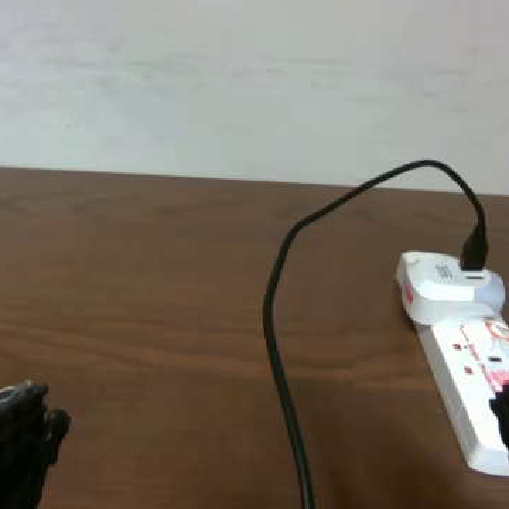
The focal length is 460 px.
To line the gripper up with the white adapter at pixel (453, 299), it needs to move six inches to the right.
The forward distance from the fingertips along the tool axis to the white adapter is nine inches.
